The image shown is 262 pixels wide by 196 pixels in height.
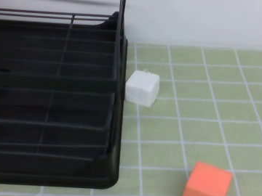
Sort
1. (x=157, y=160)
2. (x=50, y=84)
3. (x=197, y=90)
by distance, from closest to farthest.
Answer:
(x=50, y=84), (x=157, y=160), (x=197, y=90)

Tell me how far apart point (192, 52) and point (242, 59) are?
0.08 m

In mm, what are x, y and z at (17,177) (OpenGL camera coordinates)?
(-116, -82, -449)

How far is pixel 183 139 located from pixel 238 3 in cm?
27.8

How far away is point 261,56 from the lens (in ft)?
2.31

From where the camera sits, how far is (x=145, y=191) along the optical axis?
46.0cm

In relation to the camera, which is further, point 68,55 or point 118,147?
point 68,55

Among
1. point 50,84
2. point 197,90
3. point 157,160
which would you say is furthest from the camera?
point 197,90

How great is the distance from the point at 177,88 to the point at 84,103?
137 mm

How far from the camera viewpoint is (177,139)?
1.732 feet

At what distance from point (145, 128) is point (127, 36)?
9.28 inches

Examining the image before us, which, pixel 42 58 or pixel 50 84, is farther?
pixel 42 58

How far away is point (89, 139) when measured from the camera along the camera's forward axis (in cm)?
50.7

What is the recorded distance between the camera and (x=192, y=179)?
41.7 centimetres

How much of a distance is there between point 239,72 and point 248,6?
116mm

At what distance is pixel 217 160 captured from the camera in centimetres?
50.5

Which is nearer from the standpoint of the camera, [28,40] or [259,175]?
[259,175]

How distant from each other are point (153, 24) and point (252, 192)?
344 millimetres

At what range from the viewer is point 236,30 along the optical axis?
2.382 feet

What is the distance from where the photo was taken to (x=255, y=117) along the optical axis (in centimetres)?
57.6

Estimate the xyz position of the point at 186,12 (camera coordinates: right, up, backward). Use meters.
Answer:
(0.087, 0.135, -0.705)

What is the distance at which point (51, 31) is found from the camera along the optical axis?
2.250ft

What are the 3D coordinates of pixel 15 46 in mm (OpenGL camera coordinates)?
(-167, 74, -647)
